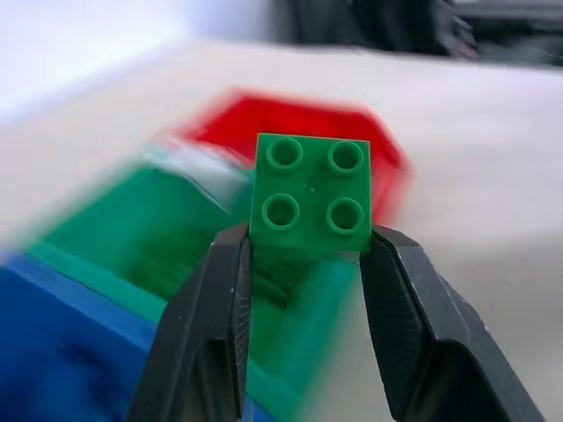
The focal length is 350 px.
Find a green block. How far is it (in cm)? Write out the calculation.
Pixel: (310, 199)
Edge pixels: (308, 257), (317, 136)
Apparent size = sqrt((317 - 308)**2 + (257 - 136)**2) = 121 px
Actual size ~ 3.4 cm
Distance = focal length * actual size / apparent size = 350 * 3.4 / 121 = 9.8 cm
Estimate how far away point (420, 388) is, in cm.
6.4
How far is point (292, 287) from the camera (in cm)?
22.9
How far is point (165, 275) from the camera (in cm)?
22.5
